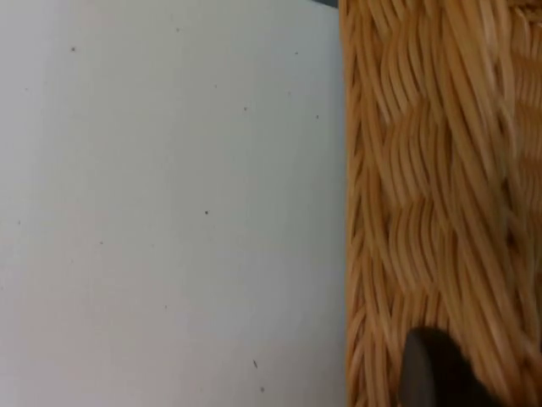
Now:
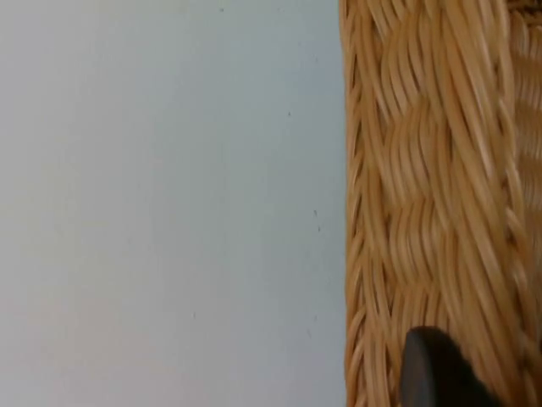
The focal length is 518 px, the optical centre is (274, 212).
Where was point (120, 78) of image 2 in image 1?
out of view
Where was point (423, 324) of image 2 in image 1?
moved
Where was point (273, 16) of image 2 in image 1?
[161, 47]
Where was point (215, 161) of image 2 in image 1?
[74, 329]
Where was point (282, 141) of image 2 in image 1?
[191, 254]
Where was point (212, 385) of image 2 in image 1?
out of view
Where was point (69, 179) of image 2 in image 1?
out of view
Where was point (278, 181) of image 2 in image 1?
[188, 323]
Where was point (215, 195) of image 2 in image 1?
[78, 390]
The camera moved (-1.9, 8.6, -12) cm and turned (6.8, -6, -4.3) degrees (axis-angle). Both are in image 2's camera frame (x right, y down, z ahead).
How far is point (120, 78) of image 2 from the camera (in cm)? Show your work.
Match in image 1: out of view, so can't triangulate
Depth: about 27.7 cm
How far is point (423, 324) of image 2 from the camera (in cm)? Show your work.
Match in image 1: it moved, so can't triangulate
Depth: about 12.1 cm
